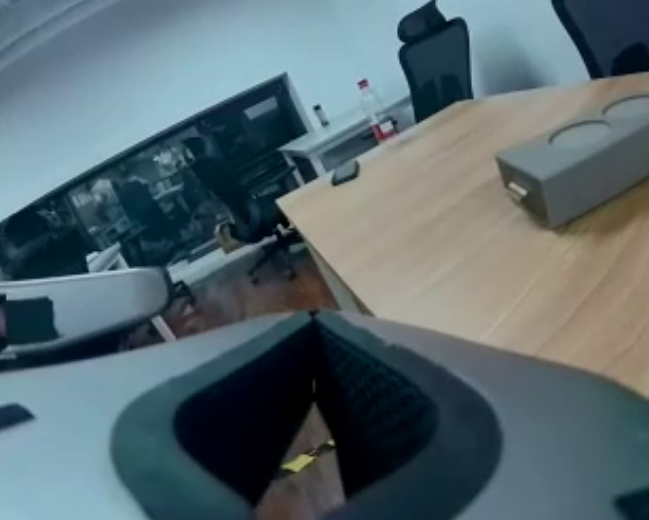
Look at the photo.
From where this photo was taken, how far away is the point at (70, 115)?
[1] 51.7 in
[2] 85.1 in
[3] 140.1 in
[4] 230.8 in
2
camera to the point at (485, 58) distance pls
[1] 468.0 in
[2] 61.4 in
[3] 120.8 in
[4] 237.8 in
2
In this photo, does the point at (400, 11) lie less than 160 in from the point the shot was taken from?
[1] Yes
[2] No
1
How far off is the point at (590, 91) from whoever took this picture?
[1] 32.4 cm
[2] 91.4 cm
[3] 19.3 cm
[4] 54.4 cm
4
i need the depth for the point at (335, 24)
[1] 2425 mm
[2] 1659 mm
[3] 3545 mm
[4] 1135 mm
1
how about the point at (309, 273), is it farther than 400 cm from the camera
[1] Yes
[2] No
2
